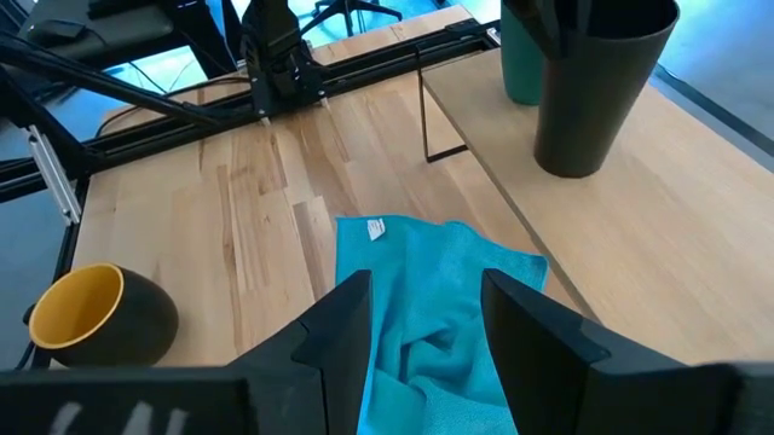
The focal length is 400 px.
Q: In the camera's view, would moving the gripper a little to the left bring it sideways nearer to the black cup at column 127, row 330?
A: yes
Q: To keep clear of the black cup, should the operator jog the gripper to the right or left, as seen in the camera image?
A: right
